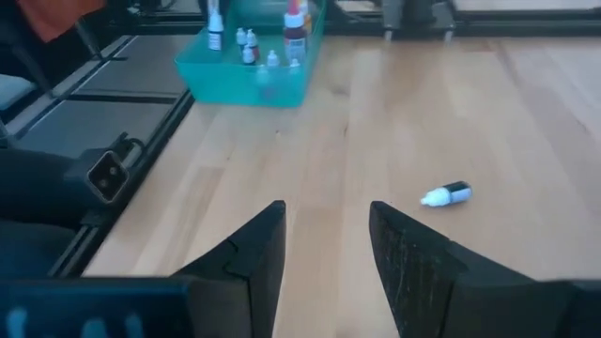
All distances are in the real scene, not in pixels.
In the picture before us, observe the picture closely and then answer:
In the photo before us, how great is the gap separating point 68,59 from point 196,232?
2.59m

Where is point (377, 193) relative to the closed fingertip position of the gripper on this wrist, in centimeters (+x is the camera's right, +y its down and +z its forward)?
(7.2, 1.0, 21.4)

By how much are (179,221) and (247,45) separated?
32.0 cm

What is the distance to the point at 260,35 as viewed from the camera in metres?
0.61

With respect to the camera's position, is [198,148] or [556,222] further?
[198,148]

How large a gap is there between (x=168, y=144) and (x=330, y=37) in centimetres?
37.7

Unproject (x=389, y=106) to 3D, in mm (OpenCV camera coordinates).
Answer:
(127, -85, 428)

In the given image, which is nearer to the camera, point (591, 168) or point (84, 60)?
point (591, 168)

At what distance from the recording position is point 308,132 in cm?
39.8

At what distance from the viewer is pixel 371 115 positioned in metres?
0.42

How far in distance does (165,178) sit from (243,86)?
0.16m

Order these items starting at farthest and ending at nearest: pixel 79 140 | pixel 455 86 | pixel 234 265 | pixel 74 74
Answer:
pixel 74 74
pixel 79 140
pixel 455 86
pixel 234 265

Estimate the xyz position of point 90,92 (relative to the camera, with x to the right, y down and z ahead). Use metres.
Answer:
(-1.439, -0.517, 2.089)

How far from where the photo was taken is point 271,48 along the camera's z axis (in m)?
0.56

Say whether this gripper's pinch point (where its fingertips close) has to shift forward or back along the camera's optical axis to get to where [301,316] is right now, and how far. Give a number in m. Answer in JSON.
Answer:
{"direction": "forward", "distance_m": 0.133}

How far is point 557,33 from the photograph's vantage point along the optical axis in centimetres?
53.7

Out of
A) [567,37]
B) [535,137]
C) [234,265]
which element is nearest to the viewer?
[234,265]

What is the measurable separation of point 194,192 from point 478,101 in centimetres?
39.5

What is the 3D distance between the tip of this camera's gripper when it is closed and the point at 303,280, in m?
0.17

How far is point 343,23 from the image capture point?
582 mm

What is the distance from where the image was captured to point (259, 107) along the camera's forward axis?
44.5cm

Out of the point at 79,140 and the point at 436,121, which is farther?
the point at 79,140

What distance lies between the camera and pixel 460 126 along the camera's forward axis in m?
0.39

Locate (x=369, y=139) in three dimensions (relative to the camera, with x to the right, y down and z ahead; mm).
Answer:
(88, -35, 382)

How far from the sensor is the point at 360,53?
1.780 ft

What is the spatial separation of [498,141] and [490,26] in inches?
12.05

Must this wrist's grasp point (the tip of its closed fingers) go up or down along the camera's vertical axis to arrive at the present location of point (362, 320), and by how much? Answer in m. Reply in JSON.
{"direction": "down", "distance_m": 0.101}
